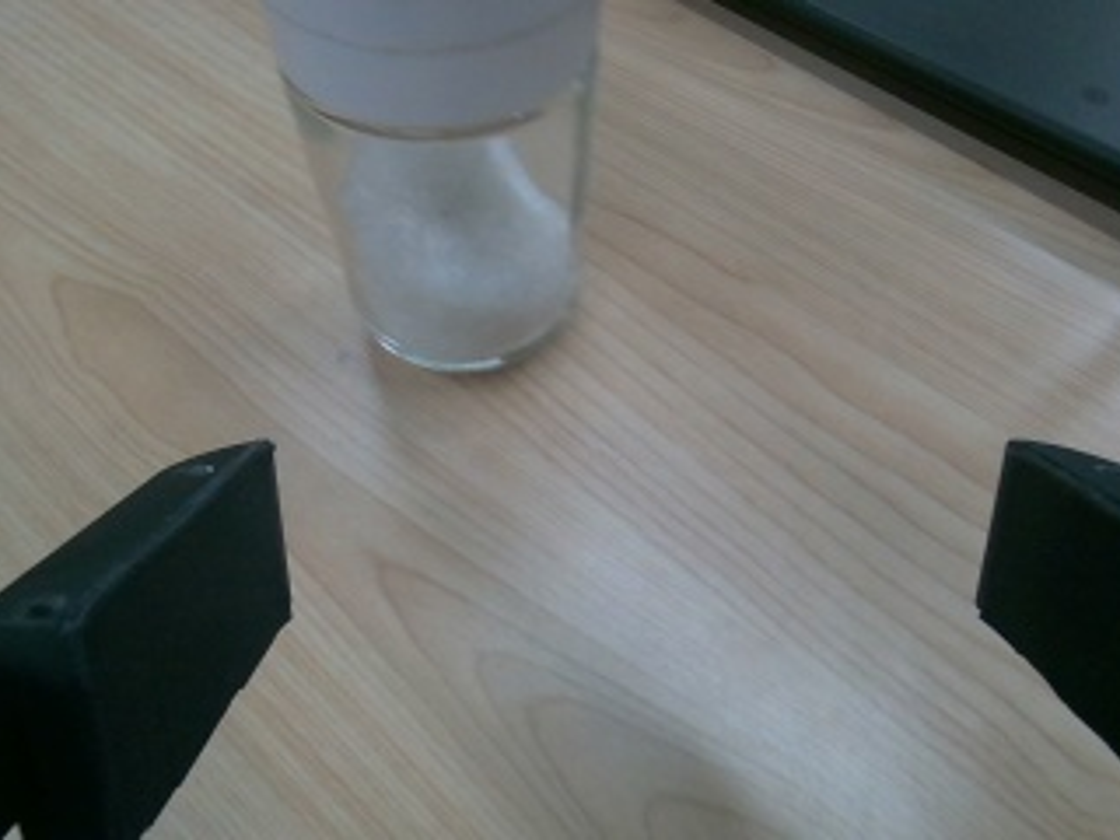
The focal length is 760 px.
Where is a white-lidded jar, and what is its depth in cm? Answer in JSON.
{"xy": [439, 85], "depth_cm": 12.0}
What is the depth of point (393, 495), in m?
0.181
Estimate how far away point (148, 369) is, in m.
0.196
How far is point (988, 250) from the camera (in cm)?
23.1
